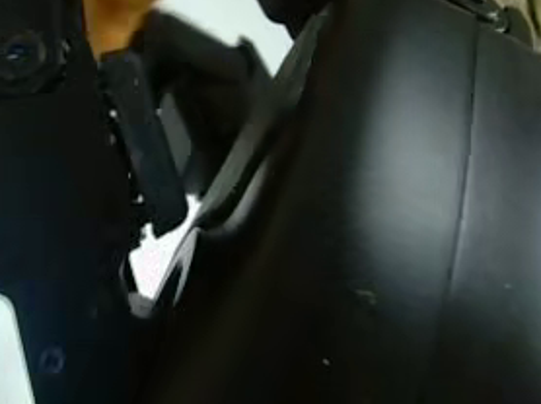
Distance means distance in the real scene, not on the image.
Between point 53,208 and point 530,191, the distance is 5.6 centimeters.
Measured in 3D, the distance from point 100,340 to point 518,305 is 4.6 centimeters.
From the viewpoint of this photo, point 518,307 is 6.8 centimeters away.
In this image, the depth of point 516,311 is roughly 6.7 centimeters.
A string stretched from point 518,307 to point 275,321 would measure 2.6 centimeters.
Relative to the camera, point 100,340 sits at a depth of 7.1 centimeters.
